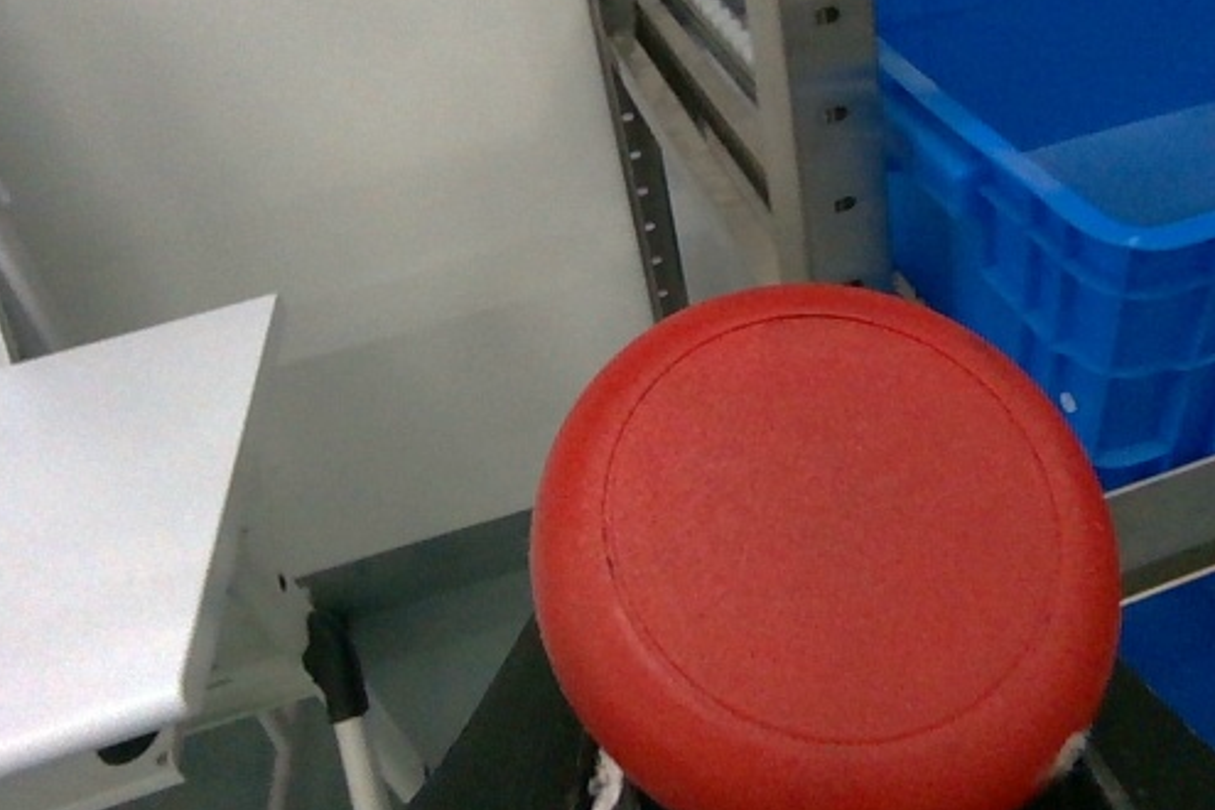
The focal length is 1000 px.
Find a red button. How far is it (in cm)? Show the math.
Position in the image: (828, 573)
Endpoints: (533, 574), (1120, 574)
Apparent span = 1120 - 533 = 587 px
True span ≈ 3.8 cm
Distance = focal length * true span / apparent span = 1000 * 3.8 / 587 = 6.5 cm
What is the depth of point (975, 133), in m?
0.463
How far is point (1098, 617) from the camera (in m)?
0.062
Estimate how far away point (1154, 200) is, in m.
0.674
